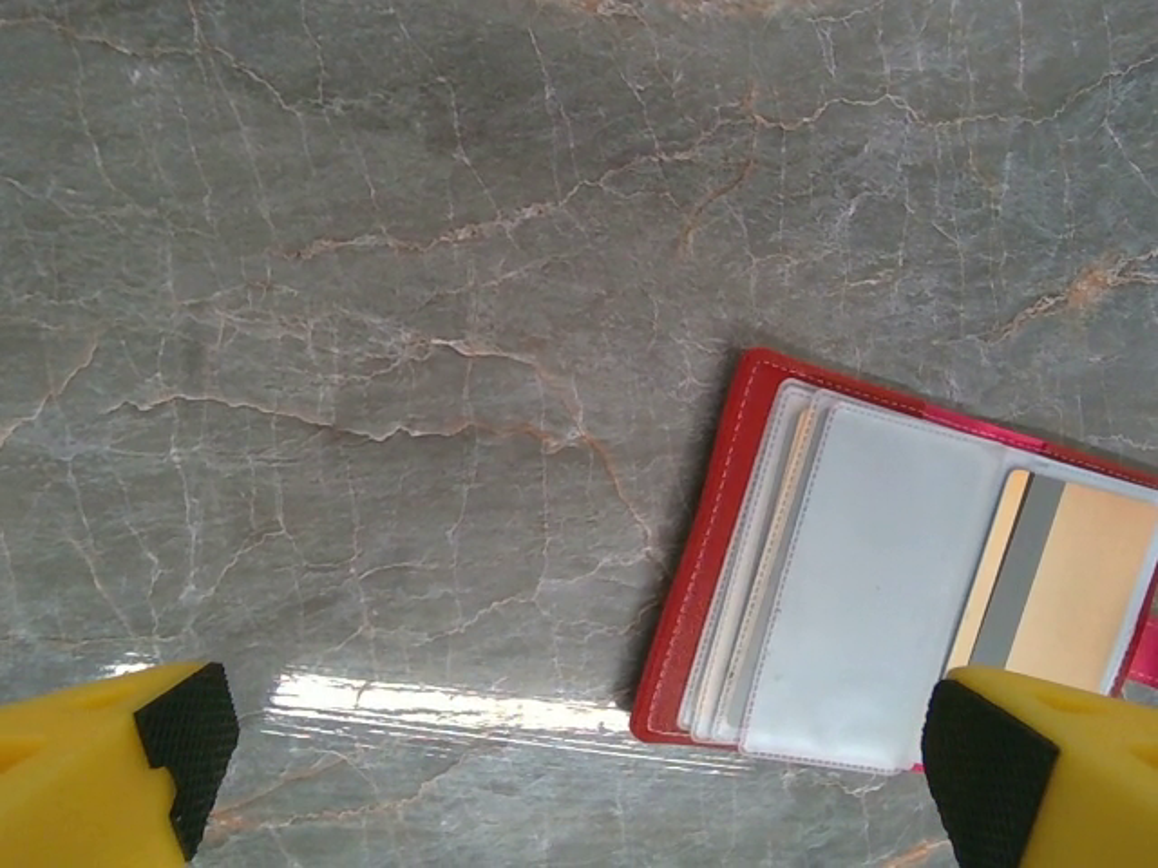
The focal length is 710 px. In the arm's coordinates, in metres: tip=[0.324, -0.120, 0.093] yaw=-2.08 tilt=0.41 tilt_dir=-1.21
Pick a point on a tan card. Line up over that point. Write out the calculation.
Tan card: pixel (1086, 588)
Spot straight below the gripper: (489, 534)
Offset right in the image ≈ 0.172 m
Offset up in the image ≈ -0.028 m
Image right, in the arm's axes = (cos(yaw), sin(yaw)) = (cos(-2.08), sin(-2.08)) = (-0.487, -0.873)
Image up, in the arm's axes = (-sin(yaw), cos(yaw)) = (0.873, -0.487)
Move = offset right * image right + offset up * image up = 0.172 * (-0.487, -0.873) + (-0.028) * (0.873, -0.487) = (-0.108, -0.137) m
New position = tip + move = (0.324, -0.120) + (-0.108, -0.137) = (0.216, -0.257) m
Distance to move = sqrt((-0.108)^2 + (-0.137)^2) = 0.174 m
Lined up to begin with (within 0.02 m)? 0.174 >= 0.02, so no
